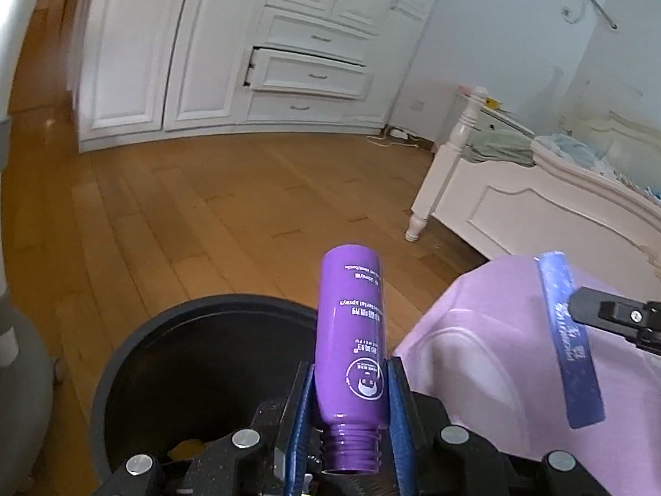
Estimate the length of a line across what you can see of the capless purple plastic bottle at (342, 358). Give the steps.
Physical size ≈ 2.4 cm
Edge pixels: (313, 359), (385, 358)
Apparent size = sqrt((385 - 313)^2 + (359 - 358)^2) = 72 px
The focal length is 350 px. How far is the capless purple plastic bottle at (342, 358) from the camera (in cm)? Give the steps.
Distance = focal length * physical size / apparent size = 350 * 2.4 / 72 = 11.7 cm
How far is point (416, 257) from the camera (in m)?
1.411
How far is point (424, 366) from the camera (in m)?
0.240
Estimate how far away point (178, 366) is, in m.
0.322
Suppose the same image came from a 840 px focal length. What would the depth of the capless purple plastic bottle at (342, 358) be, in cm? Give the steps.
Distance = focal length * physical size / apparent size = 840 * 2.4 / 72 = 28.0 cm
